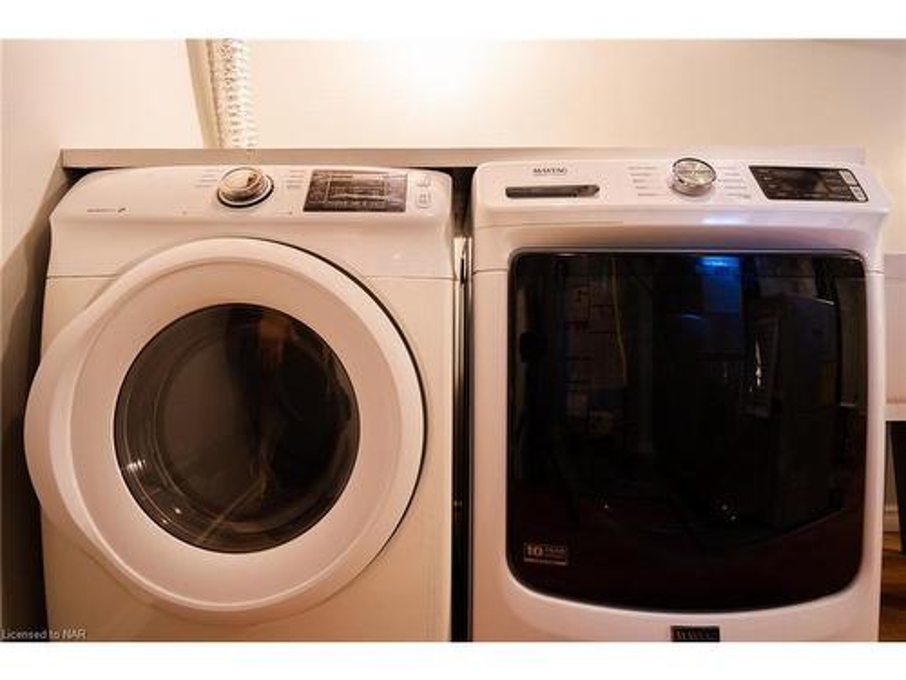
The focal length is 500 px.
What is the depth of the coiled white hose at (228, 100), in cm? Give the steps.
Opposite edges: (226, 38), (237, 148)
Actual size ≈ 27.4 cm
Size in pixels = √((237 - 226)² + (148 - 38)²) = 111 px
Depth = focal length × actual size / size in pixels = 500 × 27.4 / 111 = 123.4 cm
